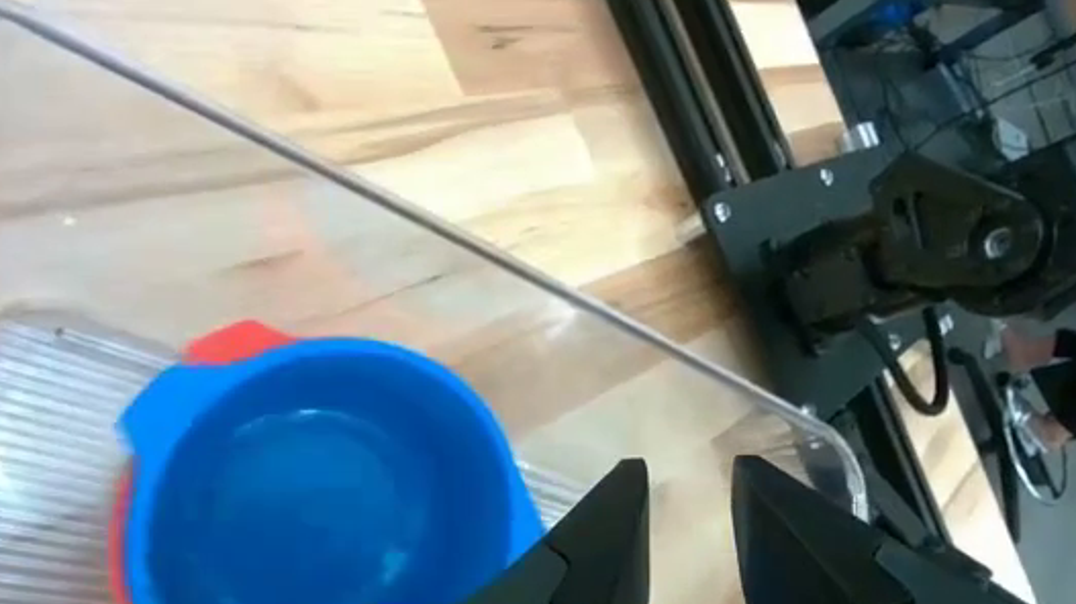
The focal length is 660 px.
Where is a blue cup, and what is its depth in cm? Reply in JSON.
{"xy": [329, 500], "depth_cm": 18.0}
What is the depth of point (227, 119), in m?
0.207
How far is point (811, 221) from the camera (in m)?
0.367
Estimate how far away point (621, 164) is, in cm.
31.6
